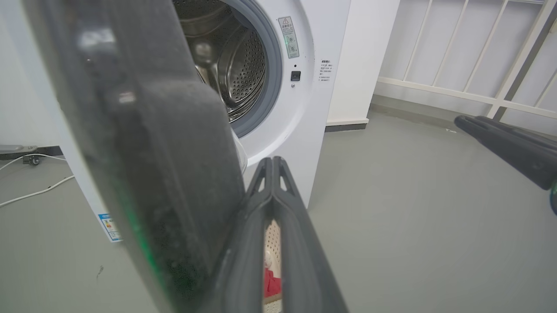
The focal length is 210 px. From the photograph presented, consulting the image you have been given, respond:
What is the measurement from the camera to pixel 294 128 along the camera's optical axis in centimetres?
54.7

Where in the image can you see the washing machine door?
[143,143]

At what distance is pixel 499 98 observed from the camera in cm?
145.6

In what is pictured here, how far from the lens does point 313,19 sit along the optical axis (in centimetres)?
42.4

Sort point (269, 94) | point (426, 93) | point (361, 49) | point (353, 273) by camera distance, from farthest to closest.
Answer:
point (426, 93), point (361, 49), point (353, 273), point (269, 94)

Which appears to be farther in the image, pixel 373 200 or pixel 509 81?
pixel 509 81

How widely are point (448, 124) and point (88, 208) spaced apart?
2123 millimetres

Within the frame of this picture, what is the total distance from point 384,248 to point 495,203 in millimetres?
610

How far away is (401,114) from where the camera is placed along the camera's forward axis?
5.383 feet

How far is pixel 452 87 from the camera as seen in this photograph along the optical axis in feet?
5.242

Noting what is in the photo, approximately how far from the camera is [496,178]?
1002 millimetres

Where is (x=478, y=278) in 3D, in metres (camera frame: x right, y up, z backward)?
(0.582, -0.369, -0.583)

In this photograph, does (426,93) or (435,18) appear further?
(426,93)

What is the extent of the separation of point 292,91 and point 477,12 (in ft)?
5.675

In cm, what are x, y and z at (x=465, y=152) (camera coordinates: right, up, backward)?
(109.1, -0.9, -119.7)

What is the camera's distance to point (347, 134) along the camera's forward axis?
131.2 centimetres

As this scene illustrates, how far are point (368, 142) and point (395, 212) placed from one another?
536 millimetres

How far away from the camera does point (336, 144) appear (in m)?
1.201
